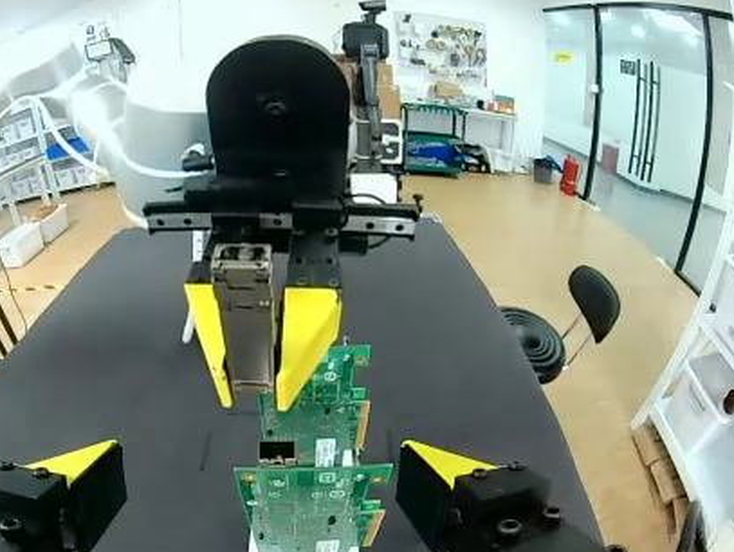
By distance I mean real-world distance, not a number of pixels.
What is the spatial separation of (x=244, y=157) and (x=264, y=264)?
111mm

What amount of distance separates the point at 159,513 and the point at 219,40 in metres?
4.362

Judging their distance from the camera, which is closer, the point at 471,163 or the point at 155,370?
the point at 155,370

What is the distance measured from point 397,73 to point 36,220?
12.927 ft

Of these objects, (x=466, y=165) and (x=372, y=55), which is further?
(x=466, y=165)

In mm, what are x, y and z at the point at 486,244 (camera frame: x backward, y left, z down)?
(-2537, -824, -225)

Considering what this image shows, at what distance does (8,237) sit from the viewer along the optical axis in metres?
2.141

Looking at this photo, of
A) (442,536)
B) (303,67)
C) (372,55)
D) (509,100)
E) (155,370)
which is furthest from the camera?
(509,100)

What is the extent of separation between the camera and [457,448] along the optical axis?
31.0 cm

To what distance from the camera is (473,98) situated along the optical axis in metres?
4.083

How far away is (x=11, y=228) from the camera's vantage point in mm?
2551

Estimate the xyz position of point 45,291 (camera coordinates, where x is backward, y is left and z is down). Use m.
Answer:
(-1.803, 2.017, 0.046)

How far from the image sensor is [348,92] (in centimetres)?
15.8

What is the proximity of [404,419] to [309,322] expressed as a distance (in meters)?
0.253

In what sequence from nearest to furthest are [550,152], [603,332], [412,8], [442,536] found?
1. [442,536]
2. [603,332]
3. [412,8]
4. [550,152]

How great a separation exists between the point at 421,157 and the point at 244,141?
392.5 centimetres

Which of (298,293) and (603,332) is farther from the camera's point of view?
(603,332)

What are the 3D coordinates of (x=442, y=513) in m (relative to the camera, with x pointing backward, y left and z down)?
(-0.078, -0.021, 0.055)

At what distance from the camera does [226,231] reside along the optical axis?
173 millimetres

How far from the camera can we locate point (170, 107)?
25.1cm

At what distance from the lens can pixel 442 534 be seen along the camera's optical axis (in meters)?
0.076

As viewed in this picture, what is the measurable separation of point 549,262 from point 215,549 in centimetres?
256.9

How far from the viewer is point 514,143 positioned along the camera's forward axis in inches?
173.57
